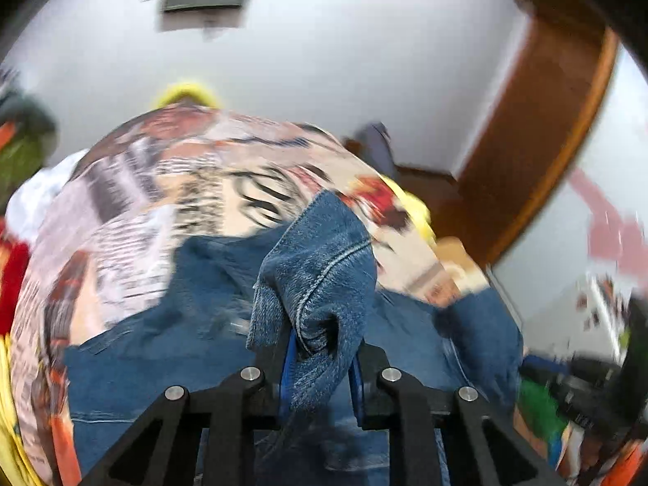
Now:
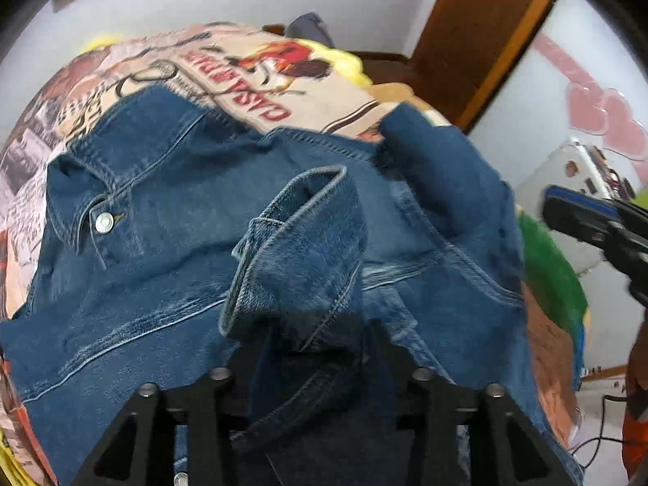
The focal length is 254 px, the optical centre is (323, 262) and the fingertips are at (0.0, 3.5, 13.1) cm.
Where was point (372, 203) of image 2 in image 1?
[428, 353]
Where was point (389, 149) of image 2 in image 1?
[448, 316]
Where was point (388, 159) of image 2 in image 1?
[445, 322]
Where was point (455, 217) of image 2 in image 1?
[480, 372]
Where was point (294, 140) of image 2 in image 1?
[388, 301]
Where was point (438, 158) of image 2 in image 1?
[478, 328]
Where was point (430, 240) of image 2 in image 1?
[460, 383]
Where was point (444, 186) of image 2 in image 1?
[477, 349]
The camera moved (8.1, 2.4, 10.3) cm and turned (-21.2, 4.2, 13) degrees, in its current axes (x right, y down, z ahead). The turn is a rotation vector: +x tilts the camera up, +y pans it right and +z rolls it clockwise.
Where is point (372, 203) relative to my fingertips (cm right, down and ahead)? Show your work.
Match in image 1: (428, 353)
Lens distortion: too large to triangulate
Depth by eye ≈ 20.9 cm
Right of the camera ≈ 4.2 cm
Down from the camera ≈ -5.0 cm
Offset = (right, down, depth) − fingertips = (4.2, -5.0, 20.9) − (0.0, 3.5, 13.1) = (4.2, -8.5, 7.8) cm
Is that point where the fingertips would close? no
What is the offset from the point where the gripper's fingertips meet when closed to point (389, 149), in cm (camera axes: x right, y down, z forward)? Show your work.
Match in image 1: (448, 316)
Lens distortion: too large to triangulate
Depth by eye ≈ 20.0 cm
Right of the camera ≈ 5.8 cm
Down from the camera ≈ -9.8 cm
Offset = (right, down, depth) − fingertips = (5.8, -9.8, 20.0) − (0.0, 3.5, 13.1) = (5.8, -13.3, 6.9) cm
Is that point where the fingertips would close? no
